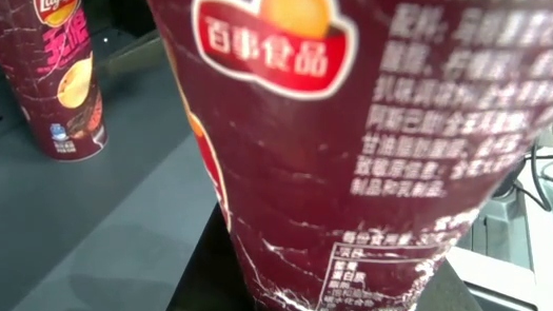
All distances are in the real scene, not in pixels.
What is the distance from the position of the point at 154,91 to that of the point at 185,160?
127 mm

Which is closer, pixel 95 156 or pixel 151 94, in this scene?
pixel 95 156

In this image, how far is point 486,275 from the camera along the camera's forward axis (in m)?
0.34

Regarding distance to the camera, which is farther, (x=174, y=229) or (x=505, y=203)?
(x=505, y=203)

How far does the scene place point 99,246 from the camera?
0.29 metres

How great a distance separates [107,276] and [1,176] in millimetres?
143

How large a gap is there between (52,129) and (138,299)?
170 mm

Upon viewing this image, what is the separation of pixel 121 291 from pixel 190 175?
0.450 ft

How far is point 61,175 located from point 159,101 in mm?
153

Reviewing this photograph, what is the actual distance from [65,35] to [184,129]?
0.17m

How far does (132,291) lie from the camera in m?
0.27

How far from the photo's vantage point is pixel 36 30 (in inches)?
9.71

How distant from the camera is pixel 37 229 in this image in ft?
0.93

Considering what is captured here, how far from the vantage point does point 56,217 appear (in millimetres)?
295

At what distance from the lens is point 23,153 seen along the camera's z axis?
33.2 cm

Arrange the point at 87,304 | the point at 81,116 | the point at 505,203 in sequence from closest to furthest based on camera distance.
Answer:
the point at 87,304 < the point at 81,116 < the point at 505,203

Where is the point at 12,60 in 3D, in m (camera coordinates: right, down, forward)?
(-0.196, -0.070, 0.257)

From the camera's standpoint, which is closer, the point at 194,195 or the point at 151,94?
the point at 194,195

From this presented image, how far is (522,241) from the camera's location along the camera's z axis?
38.0 cm

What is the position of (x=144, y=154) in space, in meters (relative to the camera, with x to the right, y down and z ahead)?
(-0.142, -0.001, 0.373)

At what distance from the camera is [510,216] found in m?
0.41

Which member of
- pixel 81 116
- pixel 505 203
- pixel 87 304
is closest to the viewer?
pixel 87 304

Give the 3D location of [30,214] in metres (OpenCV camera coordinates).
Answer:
(-0.211, 0.051, 0.291)
